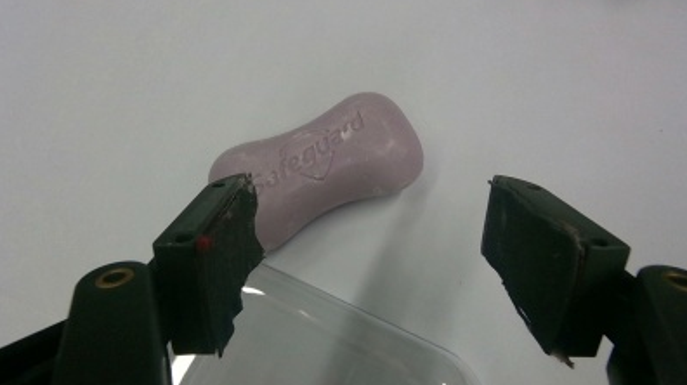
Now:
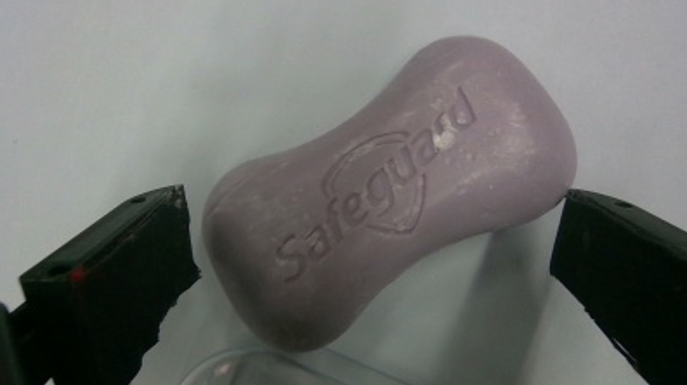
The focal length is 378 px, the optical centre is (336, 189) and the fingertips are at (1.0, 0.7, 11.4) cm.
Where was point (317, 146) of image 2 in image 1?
[280, 135]
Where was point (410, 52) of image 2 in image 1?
[339, 99]
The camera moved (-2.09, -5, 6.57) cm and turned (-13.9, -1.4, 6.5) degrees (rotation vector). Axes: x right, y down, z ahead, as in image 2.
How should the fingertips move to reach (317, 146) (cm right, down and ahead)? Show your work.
In image 1: (280, 135)
Lens distortion: small
Without the rotation = (280, 135) rotated by (13.9, 1.4, -6.5) degrees = (275, 43)
Disparity in y = 43 - 146 = -103 px
Pixels from centre = 43 - 189 = -146 px
Depth = (focal length * move down - pixels from centre * move ahead) / disparity = (378 * (-5) - (-146) * 6.57) / (-103) = (-1890 - (-959.22)) / (-103) = -930.78 / (-103) = 9.0 cm
Right of the camera = (x - centre x) * depth / focal length = (317 - 336) * 9.0 / 378 = -0.5 cm
Down from the camera = (y - centre y) * depth / focal length = (146 - 189) * 9.0 / 378 = -1.0 cm
From the fingertips = (right, down, depth) - fingertips = (-0.5, -1.0, 9.0) - (1.0, 0.7, 11.4) = (-1.5, -1.7, -2.4) cm
Between the fingers? no
